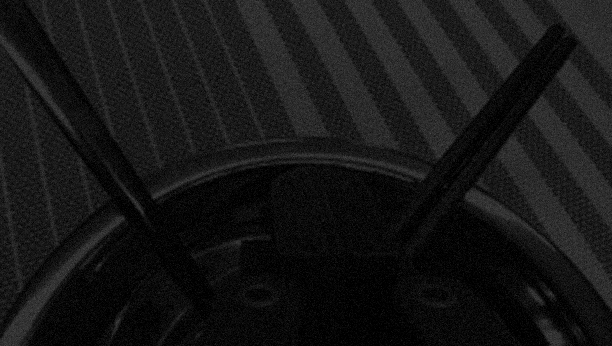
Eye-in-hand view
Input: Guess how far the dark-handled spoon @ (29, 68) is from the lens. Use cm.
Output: about 10.3 cm
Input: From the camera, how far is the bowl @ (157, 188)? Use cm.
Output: about 11.8 cm
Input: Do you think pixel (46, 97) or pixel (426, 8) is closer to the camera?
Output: pixel (46, 97)
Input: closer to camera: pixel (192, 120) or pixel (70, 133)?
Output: pixel (70, 133)
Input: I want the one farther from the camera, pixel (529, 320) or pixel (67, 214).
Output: pixel (67, 214)
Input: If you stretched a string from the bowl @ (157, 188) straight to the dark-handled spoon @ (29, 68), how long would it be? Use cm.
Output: about 3.7 cm
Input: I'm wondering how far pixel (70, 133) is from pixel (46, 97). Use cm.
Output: about 0.9 cm
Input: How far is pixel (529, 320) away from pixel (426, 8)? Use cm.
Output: about 15.5 cm
